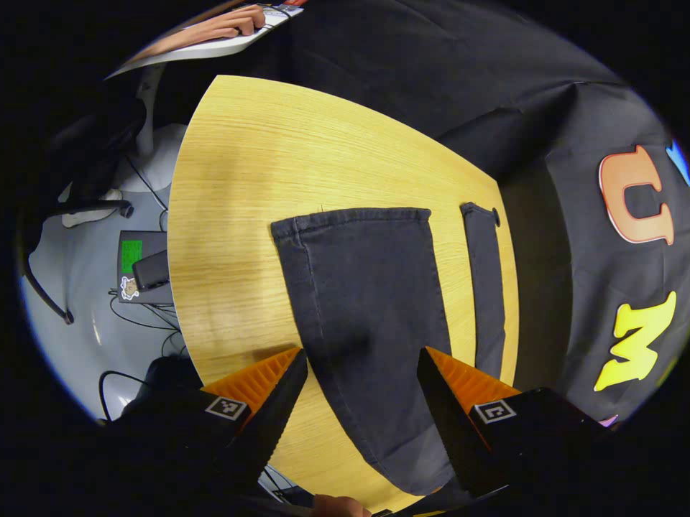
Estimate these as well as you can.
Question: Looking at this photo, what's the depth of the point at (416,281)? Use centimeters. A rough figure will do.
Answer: ~23 cm

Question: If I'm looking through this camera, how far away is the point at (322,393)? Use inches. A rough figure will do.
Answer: ~6 in

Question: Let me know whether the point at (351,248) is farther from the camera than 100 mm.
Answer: yes

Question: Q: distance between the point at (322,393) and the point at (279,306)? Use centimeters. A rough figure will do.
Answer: ~9 cm

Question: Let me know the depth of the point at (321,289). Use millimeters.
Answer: ~168 mm

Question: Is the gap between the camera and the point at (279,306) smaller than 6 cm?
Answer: no

